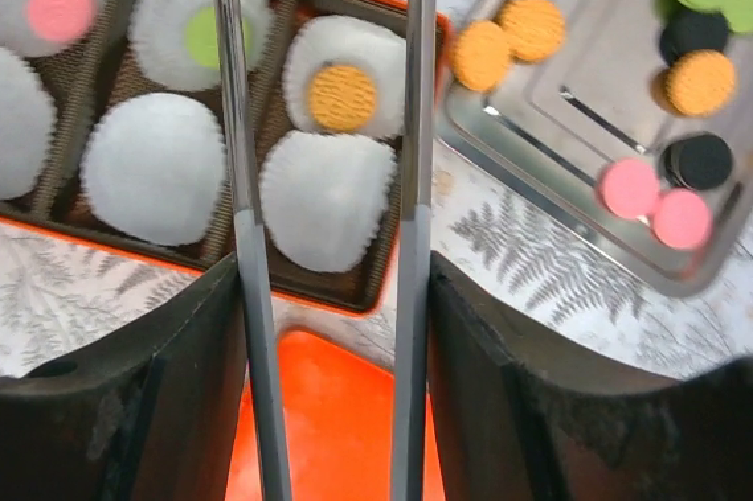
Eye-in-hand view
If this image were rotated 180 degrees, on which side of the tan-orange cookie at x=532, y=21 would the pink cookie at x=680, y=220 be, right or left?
Left.
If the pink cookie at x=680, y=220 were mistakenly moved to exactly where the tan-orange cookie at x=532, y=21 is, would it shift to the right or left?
Left.
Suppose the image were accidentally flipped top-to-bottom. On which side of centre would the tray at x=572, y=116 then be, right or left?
Right.
